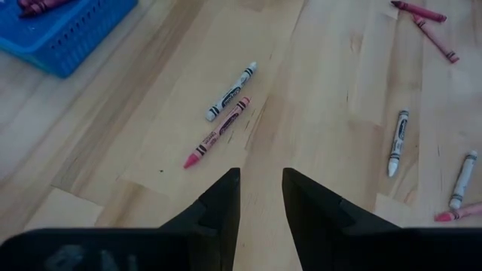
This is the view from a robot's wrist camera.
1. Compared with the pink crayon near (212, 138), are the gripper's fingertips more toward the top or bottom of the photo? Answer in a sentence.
The gripper's fingertips are nearer the bottom of the photo than the pink crayon near (212, 138).
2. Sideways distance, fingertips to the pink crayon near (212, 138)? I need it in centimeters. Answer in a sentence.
The sideways correction needed to align the end effector with the pink crayon near (212, 138) is 3.9 cm left.
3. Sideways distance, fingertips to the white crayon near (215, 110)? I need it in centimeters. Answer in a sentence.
The sideways correction needed to align the end effector with the white crayon near (215, 110) is 3.7 cm left.
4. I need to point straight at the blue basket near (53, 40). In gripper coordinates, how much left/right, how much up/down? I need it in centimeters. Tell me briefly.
Shift 15.0 cm left and 6.2 cm up.
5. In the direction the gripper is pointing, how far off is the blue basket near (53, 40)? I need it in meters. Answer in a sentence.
The blue basket near (53, 40) lies ahead of the gripper tips, along the gripper axis, by 0.094 m.
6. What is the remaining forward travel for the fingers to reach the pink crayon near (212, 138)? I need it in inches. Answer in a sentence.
Moving straight along its axis, the tool tip reaches the level of the pink crayon near (212, 138) after 4.6 in.
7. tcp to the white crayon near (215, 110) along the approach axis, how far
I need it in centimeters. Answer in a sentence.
Projected onto the approach axis, the distance from the fingertips to the white crayon near (215, 110) comes to 13.5 cm.
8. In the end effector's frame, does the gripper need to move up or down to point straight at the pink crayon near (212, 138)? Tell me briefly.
It's down.
